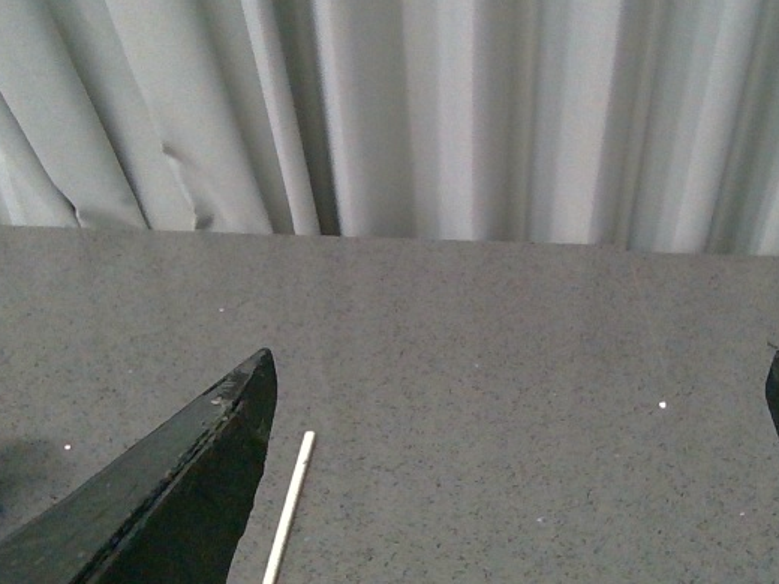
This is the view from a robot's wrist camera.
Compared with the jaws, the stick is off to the left.
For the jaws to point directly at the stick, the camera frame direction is down.
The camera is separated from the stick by 373 mm.
